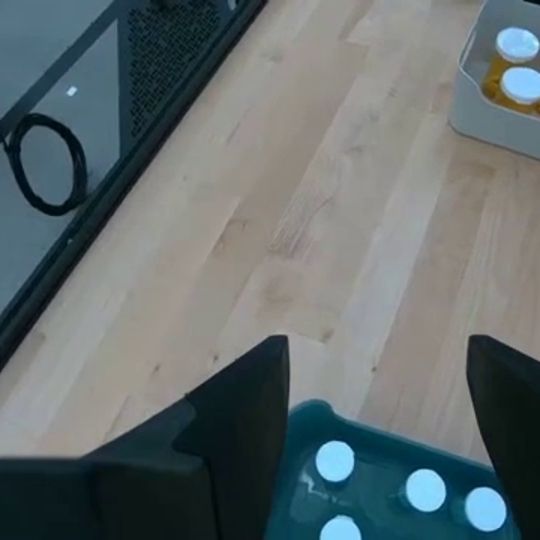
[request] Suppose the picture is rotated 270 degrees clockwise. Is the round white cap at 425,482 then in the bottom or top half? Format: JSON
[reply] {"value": "top"}
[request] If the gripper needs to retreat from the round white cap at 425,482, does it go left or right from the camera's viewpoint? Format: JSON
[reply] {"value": "left"}
